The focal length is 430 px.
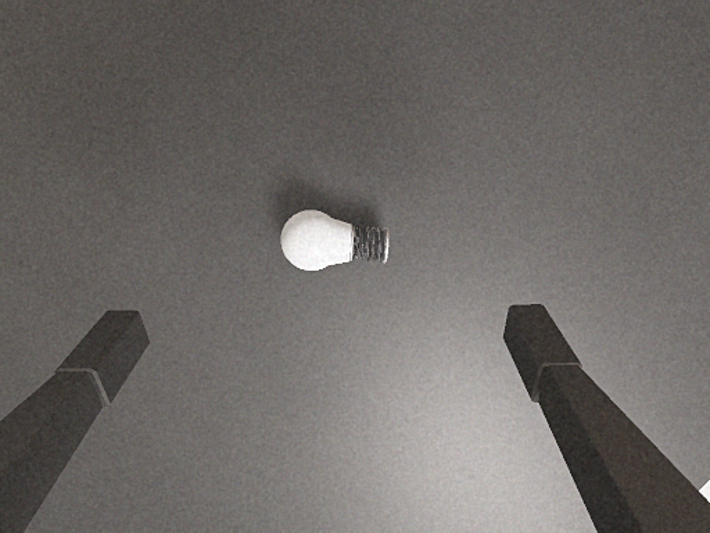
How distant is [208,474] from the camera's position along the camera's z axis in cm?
19.0

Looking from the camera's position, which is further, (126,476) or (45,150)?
(126,476)

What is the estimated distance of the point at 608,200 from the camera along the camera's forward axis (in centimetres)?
17.3

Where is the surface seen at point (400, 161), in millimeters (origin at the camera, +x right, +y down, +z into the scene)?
(18, -41, 169)

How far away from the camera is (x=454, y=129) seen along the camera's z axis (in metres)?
0.168

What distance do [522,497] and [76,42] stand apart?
262mm

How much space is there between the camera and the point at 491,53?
163 millimetres

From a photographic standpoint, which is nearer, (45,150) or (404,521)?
(45,150)

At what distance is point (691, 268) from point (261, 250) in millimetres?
178

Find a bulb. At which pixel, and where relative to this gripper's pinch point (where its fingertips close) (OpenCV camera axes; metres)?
[330, 242], offset (-0.001, -0.024, 0.043)

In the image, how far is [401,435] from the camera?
0.618 feet

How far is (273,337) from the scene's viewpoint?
180mm

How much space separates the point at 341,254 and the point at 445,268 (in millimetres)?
47

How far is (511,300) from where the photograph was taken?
179 mm

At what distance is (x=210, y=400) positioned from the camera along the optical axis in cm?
18.4

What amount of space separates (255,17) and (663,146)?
0.166 metres

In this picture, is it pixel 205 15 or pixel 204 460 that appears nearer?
pixel 205 15

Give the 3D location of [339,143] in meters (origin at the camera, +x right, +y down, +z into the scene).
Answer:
(-0.006, -0.048, 0.168)
